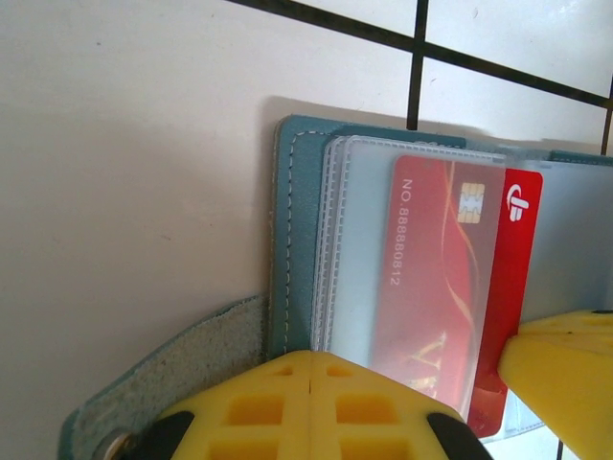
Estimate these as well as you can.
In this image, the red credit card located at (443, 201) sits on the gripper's right.
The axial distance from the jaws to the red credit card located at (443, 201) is 26 millimeters.
